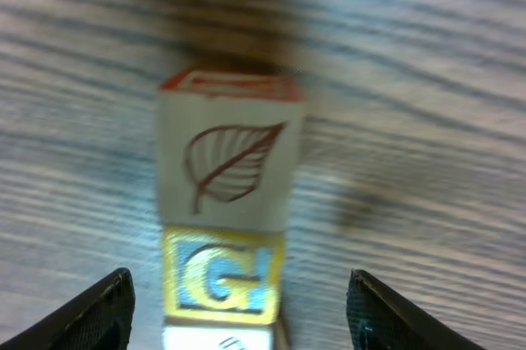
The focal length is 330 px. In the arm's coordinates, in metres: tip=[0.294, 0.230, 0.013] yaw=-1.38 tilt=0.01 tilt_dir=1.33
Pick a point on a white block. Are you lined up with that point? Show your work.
White block: pixel (220, 335)
Going straight down, the gripper lands at: (238, 287)
Error right in the image ~ -0.005 m
Error up in the image ~ -0.008 m
Image right, in the arm's axes = (cos(yaw), sin(yaw)) = (cos(-1.38), sin(-1.38)) = (0.190, -0.982)
Image up, in the arm's axes = (-sin(yaw), cos(yaw)) = (0.982, 0.190)
Move = error right * image right + error up * image up = -0.005 * (0.190, -0.982) + (-0.008) * (0.982, 0.190) = (-0.009, 0.003) m
Goal = tip + move = (0.294, 0.230) + (-0.009, 0.003) = (0.285, 0.233) m
Length of the move = sqrt((-0.009)**2 + 0.003**2) = 0.009 m
Lined up (within 0.02 m)? 0.009 < 0.02, so yes
